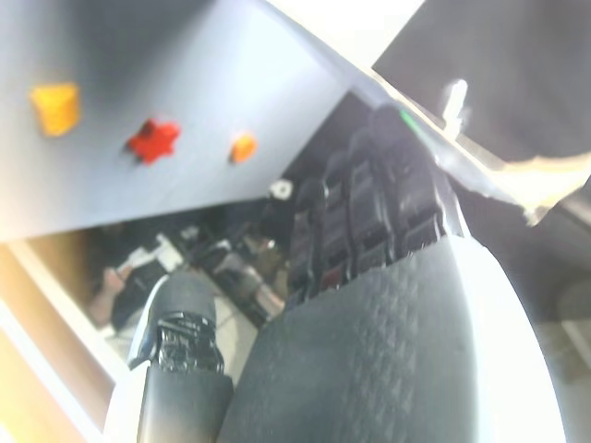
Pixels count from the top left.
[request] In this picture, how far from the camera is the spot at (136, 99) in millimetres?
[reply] 321 millimetres.
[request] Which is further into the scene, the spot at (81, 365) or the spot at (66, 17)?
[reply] The spot at (81, 365).
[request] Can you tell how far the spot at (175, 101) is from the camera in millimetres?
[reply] 364 millimetres.
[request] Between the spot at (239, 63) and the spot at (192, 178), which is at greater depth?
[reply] The spot at (192, 178).
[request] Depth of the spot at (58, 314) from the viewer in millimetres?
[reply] 512 millimetres.
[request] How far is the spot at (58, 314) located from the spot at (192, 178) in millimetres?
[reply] 326 millimetres.
